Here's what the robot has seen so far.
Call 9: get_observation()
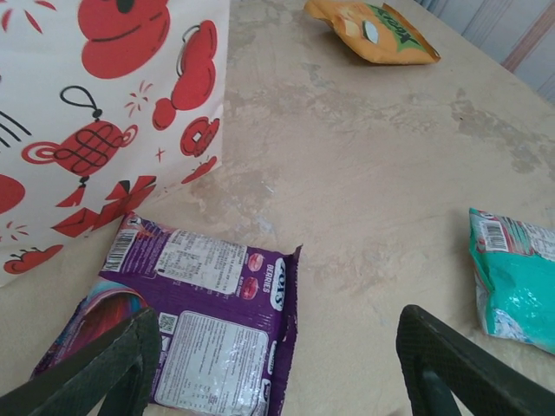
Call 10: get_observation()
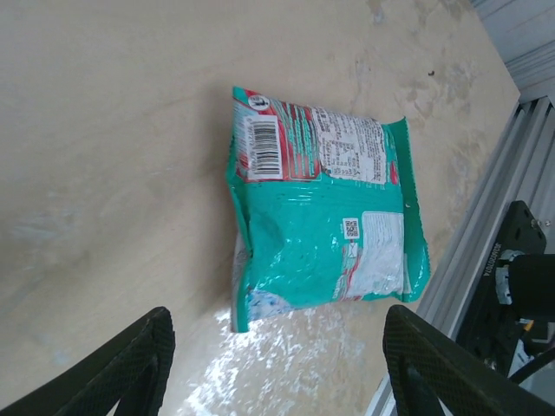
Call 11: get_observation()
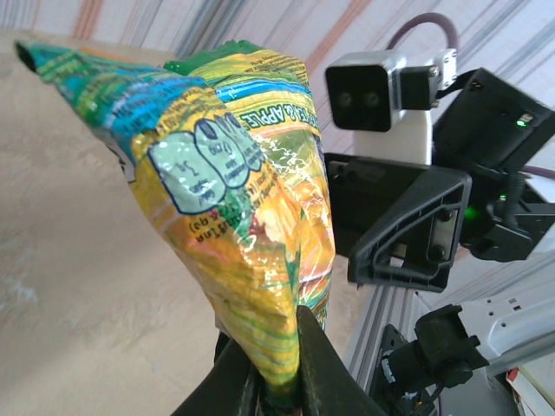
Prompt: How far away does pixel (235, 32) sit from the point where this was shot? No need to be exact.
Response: 80 centimeters

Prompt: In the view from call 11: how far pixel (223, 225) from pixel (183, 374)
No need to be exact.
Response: 32 centimeters

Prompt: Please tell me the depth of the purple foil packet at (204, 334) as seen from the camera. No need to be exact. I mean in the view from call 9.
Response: 22 centimeters

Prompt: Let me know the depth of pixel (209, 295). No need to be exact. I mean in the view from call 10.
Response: 19 centimeters

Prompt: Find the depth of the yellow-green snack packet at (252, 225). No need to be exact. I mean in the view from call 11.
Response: 7 centimeters

